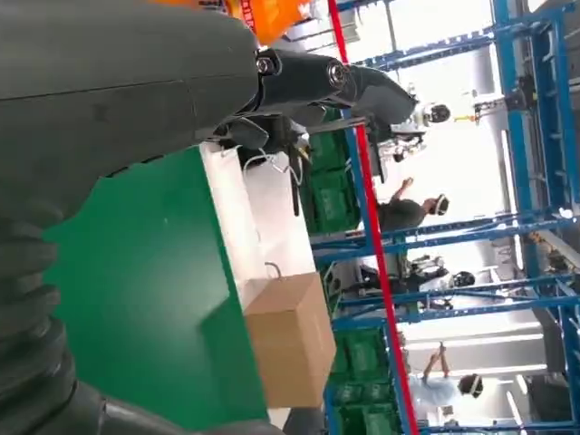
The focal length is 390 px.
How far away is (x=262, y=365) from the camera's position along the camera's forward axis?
780mm

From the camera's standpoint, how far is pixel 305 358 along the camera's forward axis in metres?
0.756

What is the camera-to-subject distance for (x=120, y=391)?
0.445 meters

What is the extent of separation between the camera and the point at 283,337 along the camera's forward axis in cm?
75.9

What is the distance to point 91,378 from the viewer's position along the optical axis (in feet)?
1.359

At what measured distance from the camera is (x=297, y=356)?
29.86 inches

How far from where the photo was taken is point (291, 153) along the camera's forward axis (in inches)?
32.98
